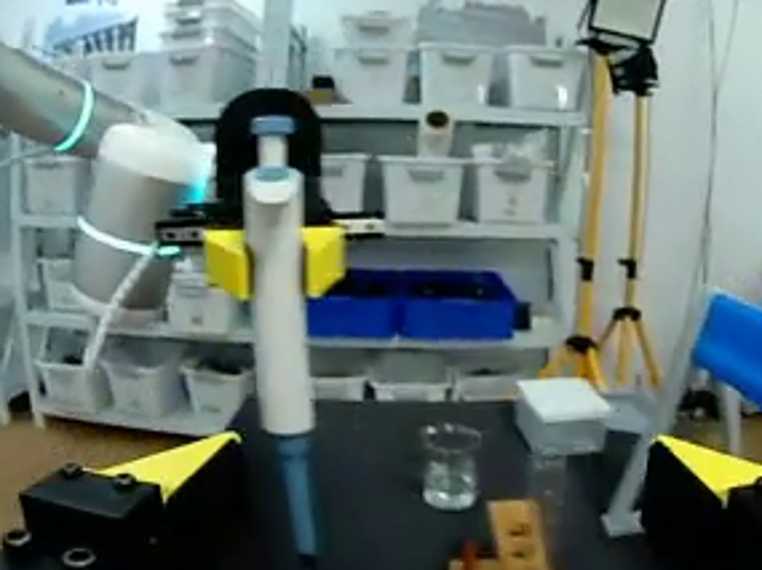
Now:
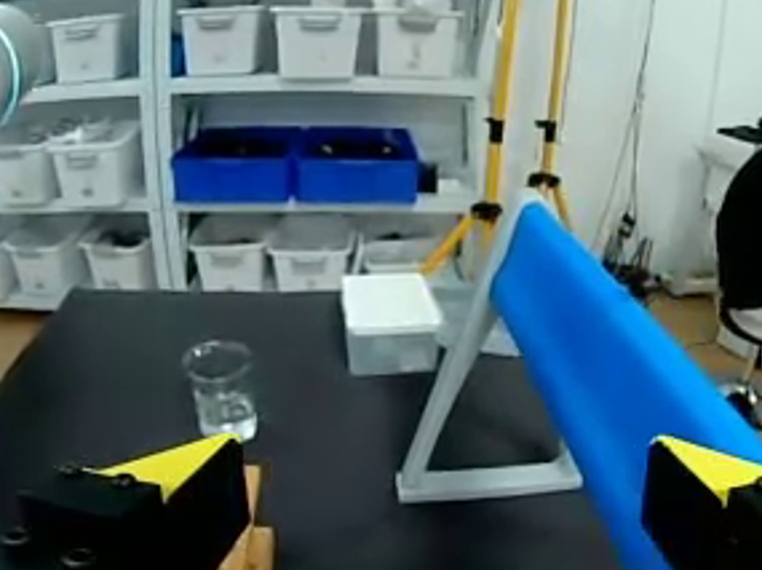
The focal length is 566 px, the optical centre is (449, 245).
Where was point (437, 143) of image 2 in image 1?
[525, 284]
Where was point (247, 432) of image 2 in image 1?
[467, 499]
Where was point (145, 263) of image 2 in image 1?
[249, 391]
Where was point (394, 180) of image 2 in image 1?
[494, 317]
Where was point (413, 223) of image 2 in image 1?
[502, 359]
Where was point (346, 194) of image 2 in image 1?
[448, 330]
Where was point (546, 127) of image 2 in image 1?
[628, 264]
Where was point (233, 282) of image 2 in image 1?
hidden
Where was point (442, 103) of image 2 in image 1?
[530, 246]
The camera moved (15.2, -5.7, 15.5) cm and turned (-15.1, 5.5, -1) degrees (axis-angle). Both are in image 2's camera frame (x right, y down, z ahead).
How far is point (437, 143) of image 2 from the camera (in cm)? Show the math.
Same point in image 1: (525, 284)
Lens distortion: small
Without the rotation = (525, 284) rotated by (15.1, -5.5, 1) degrees = (471, 134)
Shift in x = 471 - 437 = 34 px
Pixels from centre = 471 - 449 = 22 px
Depth = (focal length * move right - pixels from centre * move ahead) / shift = (566 * 15.2 - 22 * 15.5) / 34 = (8603.2 - 341) / 34 = 8262.2 / 34 = 243.0 cm
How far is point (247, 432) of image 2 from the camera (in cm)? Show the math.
Same point in image 1: (467, 499)
Lens distortion: too large to triangulate
Depth ~ 49.9 cm
